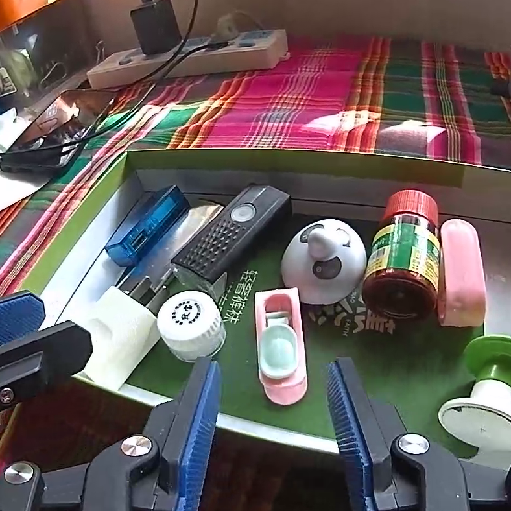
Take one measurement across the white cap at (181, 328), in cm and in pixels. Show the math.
True size ≈ 2.7 cm
Edge pixels: (160, 336), (220, 316)
Size in the image = √((220 − 160)² + (336 − 316)²) = 63 px
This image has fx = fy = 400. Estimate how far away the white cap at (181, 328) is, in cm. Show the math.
Distance from the camera = focal length × true size ÷ size in the image = 400 × 2.7 ÷ 63 = 17.1 cm
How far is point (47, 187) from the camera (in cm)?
30.5
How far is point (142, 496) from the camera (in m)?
0.07
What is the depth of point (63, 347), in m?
0.12
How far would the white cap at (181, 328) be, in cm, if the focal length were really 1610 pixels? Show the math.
Distance from the camera = focal length × true size ÷ size in the image = 1610 × 2.7 ÷ 63 = 69.0 cm
